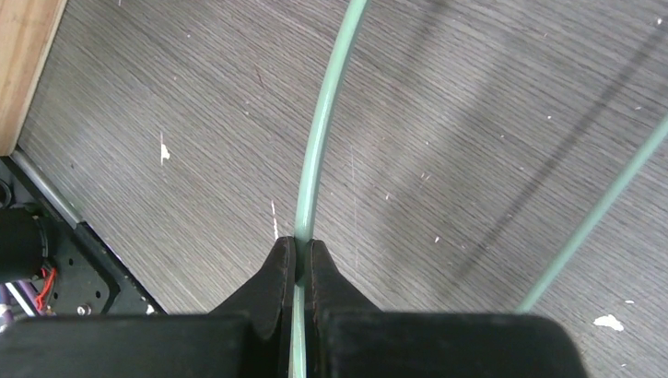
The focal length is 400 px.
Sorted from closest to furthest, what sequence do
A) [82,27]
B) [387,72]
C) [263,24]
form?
[387,72] < [263,24] < [82,27]

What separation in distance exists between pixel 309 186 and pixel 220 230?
0.145 m

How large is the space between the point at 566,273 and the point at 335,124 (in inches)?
5.43

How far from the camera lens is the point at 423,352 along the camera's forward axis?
0.032m

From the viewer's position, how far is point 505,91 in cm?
19.8

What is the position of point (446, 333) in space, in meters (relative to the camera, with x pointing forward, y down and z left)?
(0.033, 0.012, -0.009)

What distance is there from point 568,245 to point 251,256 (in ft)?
0.577

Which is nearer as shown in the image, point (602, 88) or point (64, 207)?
point (602, 88)

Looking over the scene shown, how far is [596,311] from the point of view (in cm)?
18.7

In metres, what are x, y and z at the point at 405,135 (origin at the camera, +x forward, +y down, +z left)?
(0.216, -0.028, -0.038)

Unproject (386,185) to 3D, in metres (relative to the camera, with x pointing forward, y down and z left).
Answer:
(0.222, -0.002, -0.028)

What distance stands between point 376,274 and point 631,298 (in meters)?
0.116

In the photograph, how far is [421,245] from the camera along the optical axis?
0.216 metres

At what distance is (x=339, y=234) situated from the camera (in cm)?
23.3

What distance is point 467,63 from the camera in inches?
8.01

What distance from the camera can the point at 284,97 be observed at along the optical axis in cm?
24.3

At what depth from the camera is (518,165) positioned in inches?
7.76

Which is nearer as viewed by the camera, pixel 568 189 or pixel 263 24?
pixel 568 189

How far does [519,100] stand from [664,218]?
0.078 meters

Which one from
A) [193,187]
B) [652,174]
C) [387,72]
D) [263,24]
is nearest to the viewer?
[652,174]

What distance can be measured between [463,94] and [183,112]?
18.3cm

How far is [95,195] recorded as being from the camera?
0.312 meters

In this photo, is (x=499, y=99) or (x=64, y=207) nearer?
(x=499, y=99)
